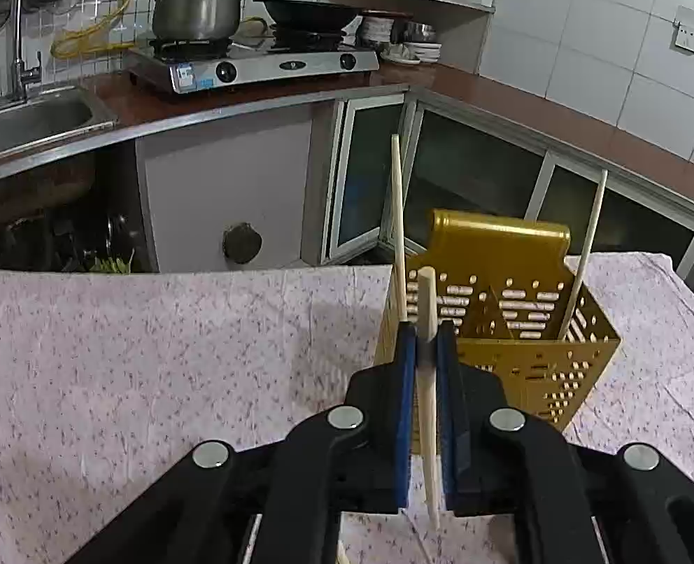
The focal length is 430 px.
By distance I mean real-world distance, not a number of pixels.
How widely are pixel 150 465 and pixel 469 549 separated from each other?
232 mm

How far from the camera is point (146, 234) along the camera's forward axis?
0.94 m

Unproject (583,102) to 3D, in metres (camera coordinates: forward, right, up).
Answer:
(1.432, 0.931, 0.711)

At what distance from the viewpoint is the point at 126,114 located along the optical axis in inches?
31.89

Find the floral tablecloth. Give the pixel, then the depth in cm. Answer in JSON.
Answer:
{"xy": [75, 378], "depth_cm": 32.2}

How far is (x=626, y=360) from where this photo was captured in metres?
0.40

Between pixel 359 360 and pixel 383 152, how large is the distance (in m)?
1.19

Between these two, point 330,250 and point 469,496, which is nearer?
point 469,496

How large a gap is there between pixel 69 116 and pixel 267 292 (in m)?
0.75

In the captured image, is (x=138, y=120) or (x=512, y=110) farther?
(x=512, y=110)

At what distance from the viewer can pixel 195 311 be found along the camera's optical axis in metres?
0.41

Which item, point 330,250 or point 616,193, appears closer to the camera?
point 616,193

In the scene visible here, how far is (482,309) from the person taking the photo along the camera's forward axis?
1.058 ft

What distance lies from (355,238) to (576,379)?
4.472 ft

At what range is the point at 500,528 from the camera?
0.27m

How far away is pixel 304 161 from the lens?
1291 millimetres

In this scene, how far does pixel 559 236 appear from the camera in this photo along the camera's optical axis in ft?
0.94

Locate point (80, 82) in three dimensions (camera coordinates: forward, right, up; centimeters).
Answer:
(100.1, -81.9, 54.0)
